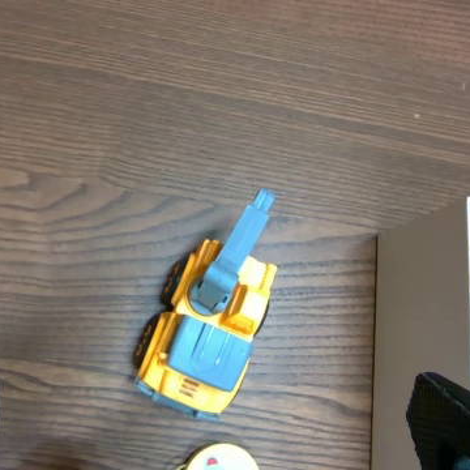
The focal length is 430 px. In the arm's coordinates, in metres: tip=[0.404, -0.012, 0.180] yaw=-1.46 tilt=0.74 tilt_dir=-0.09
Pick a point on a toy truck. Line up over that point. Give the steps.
Toy truck: at (193, 351)
Where the gripper would land: (154, 366)
Gap right in the image ≈ 0.017 m
Gap up in the image ≈ 0.008 m
Image right, in the arm's axes = (cos(yaw), sin(yaw)) = (cos(-1.46), sin(-1.46)) = (0.111, -0.994)
Image up, in the arm's axes = (-sin(yaw), cos(yaw)) = (0.994, 0.111)
Move = gap right × image right + gap up × image up = 0.017 × (0.111, -0.994) + 0.008 × (0.994, 0.111) = (0.010, -0.016) m
Goal = tip + move = (0.404, -0.012) + (0.010, -0.016) = (0.414, -0.028) m
Distance to move = √(0.010² + (-0.016)²) = 0.019 m
Lined up before moving (within 0.02 m)? 0.019 < 0.02, so yes
